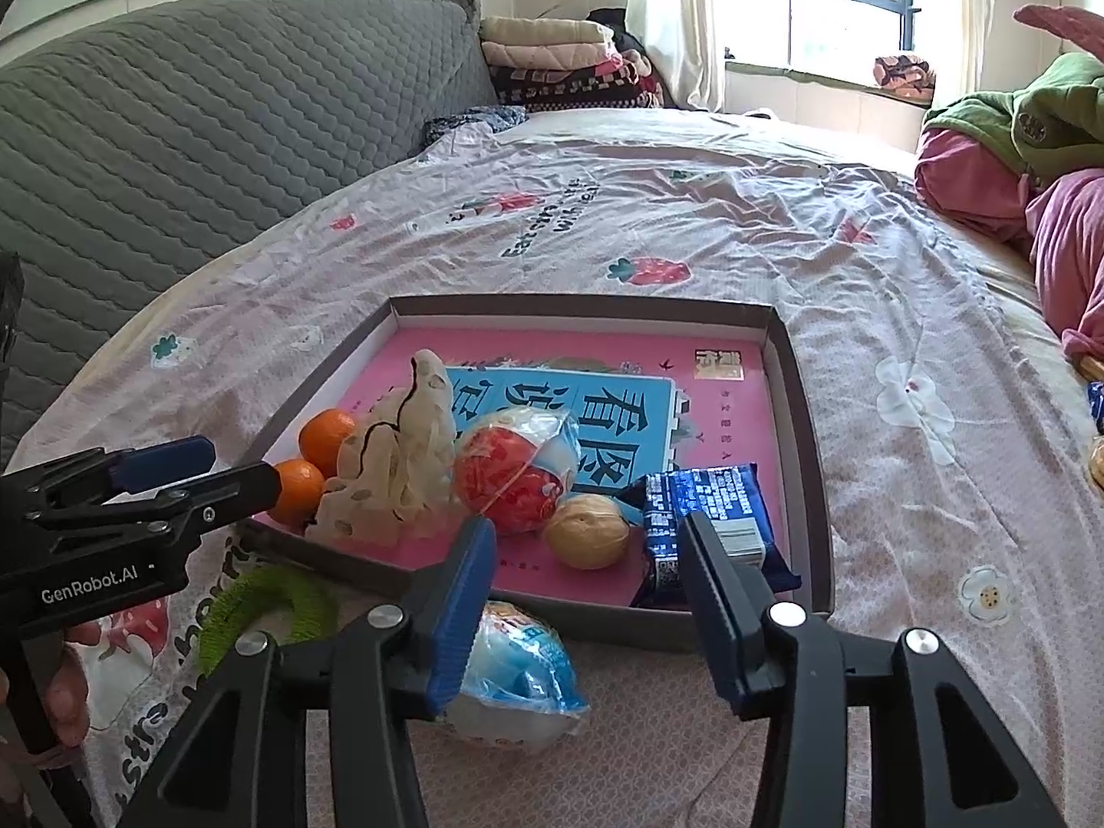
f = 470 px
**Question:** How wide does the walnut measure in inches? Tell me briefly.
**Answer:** About 1.4 inches, judging by the image.

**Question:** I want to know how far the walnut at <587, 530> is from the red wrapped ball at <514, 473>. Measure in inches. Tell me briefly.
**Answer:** About 1.4 inches.

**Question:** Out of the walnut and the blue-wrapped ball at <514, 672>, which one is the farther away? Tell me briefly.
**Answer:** The walnut is farther.

